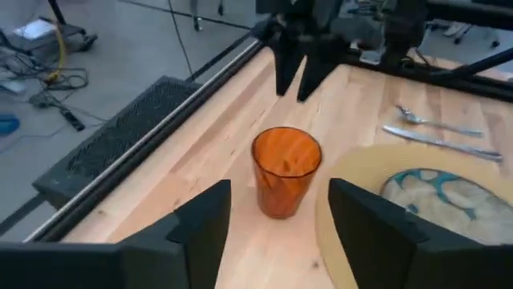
Q: For alignment with the cup, would you move the gripper left or right?
A. left
B. right
A: B
Q: Find the distance between the cup and the camera.
A. 61 cm
B. 36 cm
A: B
